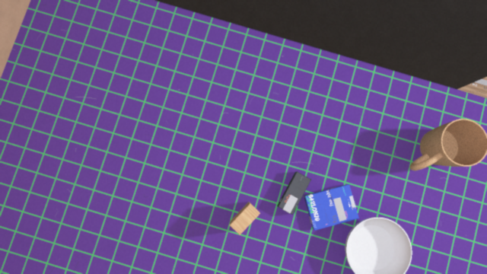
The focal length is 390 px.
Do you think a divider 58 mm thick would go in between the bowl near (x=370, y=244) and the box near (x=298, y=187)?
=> Yes
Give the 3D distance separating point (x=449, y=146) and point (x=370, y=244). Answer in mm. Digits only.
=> 212
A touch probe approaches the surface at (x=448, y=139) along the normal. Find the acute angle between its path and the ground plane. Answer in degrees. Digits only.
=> 90
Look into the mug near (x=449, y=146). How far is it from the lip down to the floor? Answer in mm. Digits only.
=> 70
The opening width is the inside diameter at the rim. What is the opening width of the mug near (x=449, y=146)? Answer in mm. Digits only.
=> 68
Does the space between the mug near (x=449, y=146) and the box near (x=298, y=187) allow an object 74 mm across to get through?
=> Yes
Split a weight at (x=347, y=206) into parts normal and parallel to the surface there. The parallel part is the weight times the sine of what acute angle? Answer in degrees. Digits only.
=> 0
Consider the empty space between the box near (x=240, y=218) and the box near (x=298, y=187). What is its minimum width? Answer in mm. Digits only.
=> 32
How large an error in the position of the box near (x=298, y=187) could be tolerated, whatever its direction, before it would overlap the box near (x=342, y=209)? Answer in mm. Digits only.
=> 4
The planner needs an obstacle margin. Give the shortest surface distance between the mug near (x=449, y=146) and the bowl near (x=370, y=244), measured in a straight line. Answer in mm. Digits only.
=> 85
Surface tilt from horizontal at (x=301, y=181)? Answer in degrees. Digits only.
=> 0
